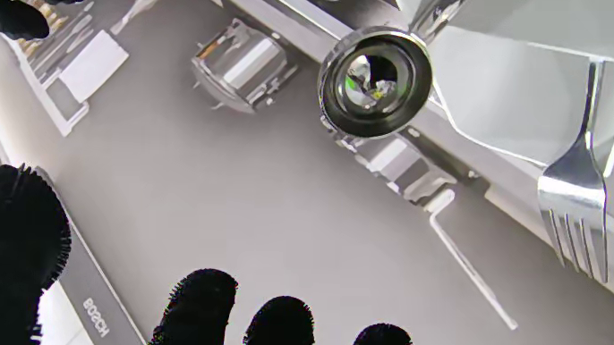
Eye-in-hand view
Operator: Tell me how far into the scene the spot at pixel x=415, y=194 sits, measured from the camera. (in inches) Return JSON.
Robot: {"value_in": 18}
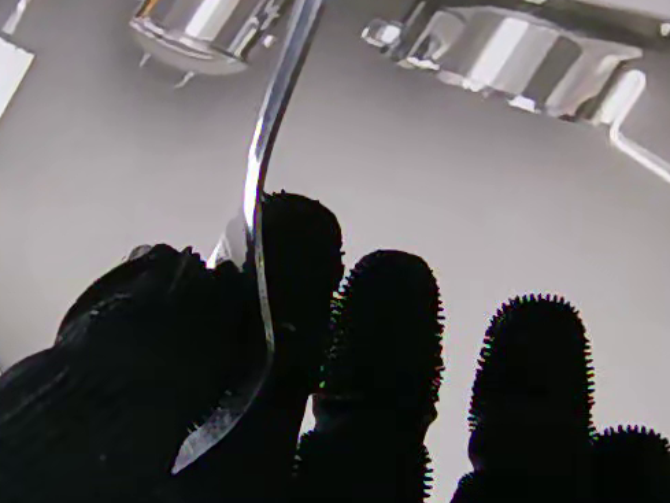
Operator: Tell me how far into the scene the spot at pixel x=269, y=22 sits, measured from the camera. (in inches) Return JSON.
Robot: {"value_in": 18}
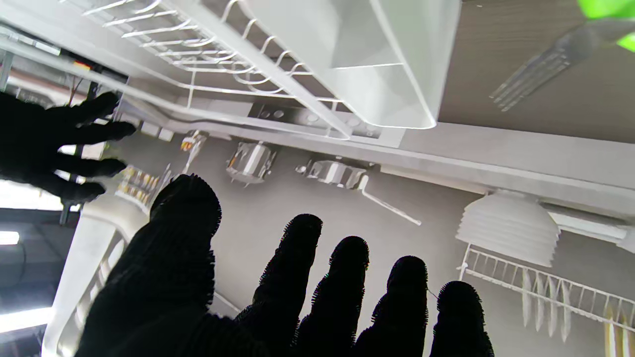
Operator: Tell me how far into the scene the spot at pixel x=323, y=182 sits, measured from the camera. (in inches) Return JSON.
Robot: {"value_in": 20}
